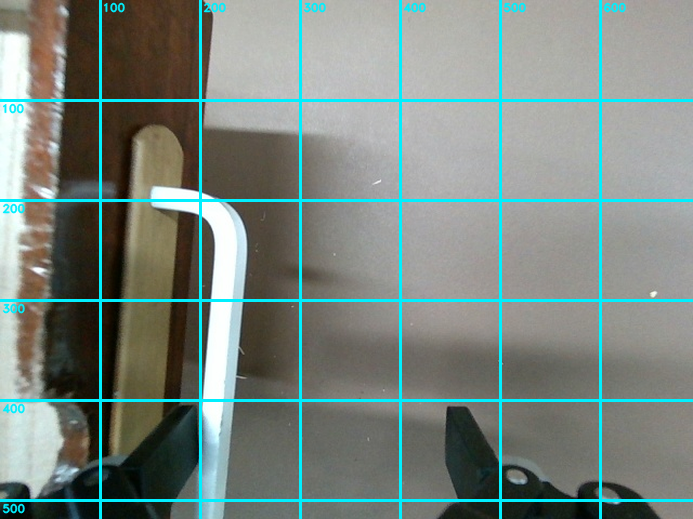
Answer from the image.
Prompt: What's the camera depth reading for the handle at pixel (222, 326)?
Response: 13.9 cm

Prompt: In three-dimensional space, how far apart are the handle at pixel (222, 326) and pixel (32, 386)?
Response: 5.4 cm

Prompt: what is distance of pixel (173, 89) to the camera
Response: 16.1 cm

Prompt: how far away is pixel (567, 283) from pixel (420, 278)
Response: 9.3 cm

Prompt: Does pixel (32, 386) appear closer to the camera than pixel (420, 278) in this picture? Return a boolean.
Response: True

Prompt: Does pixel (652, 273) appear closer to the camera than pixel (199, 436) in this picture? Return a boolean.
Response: False

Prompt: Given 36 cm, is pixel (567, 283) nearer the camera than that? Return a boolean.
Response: True

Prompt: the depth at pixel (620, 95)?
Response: 25.6 cm

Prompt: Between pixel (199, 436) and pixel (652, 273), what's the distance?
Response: 27.2 cm

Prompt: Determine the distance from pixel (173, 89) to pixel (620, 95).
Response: 25.7 cm

